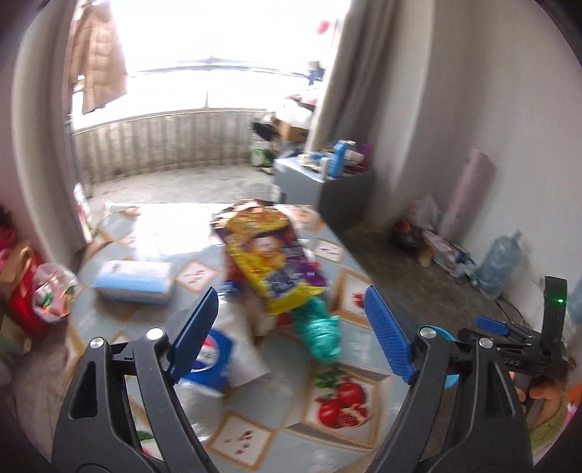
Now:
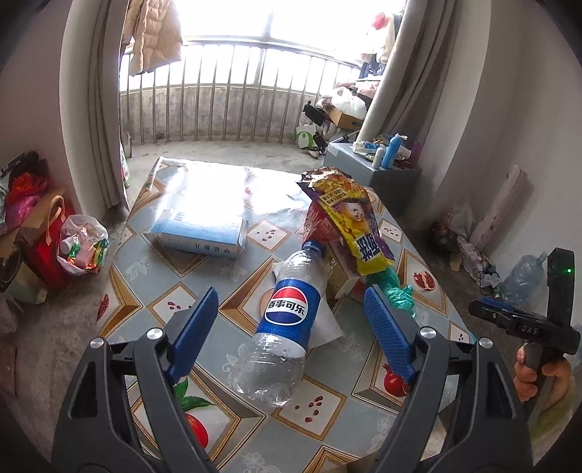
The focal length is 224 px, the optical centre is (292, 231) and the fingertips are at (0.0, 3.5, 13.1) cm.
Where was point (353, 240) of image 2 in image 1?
[259, 280]
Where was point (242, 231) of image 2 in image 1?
[168, 278]
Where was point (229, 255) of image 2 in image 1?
[158, 302]
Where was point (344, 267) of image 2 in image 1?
[259, 306]
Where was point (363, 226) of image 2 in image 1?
[275, 262]
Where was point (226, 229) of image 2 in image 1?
[154, 278]
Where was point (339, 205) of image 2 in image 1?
[249, 242]
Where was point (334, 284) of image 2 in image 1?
[255, 323]
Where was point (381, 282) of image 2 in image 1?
[305, 313]
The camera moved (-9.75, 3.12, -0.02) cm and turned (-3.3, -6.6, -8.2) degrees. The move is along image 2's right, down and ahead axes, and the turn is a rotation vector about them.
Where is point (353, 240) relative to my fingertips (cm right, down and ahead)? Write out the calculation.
In image 1: (259, 280)
Lens distortion: small
Corrected for the turn = (259, 280) rotated by (3.3, 6.6, 8.2) degrees = (280, 263)
Disparity in x = 280 − 353 = -73 px
Pixels from centre = 280 − 292 = -12 px
Depth = (focal length × move right − pixels from centre × move ahead) / disparity = (224 × (-9.75) − (-12) × (-0.02)) / (-73) = (-2184 − 0.24) / (-73) = -2184.24 / (-73) = 29.9 cm
Right of the camera ≈ 8.3 cm
Down from the camera ≈ 1.1 cm
Offset = (right, down, depth) − fingertips = (8.3, 1.1, 29.9) − (0.0, 3.5, 13.1) = (8.3, -2.4, 16.8) cm
Between the fingers? no
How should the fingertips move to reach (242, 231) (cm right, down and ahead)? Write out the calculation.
In image 1: (168, 278)
Lens distortion: too large to triangulate
Estimated depth ≈ 36.2 cm
Right of the camera = (x − centre x) × depth / focal length = (242 − 292) × 36.2 / 224 = -8.1 cm
Down from the camera = (y − centre y) × depth / focal length = (231 − 231) × 36.2 / 224 = 0.0 cm
Offset = (right, down, depth) − fingertips = (-8.1, 0.0, 36.2) − (0.0, 3.5, 13.1) = (-8.1, -3.5, 23.1) cm
Between the fingers? no
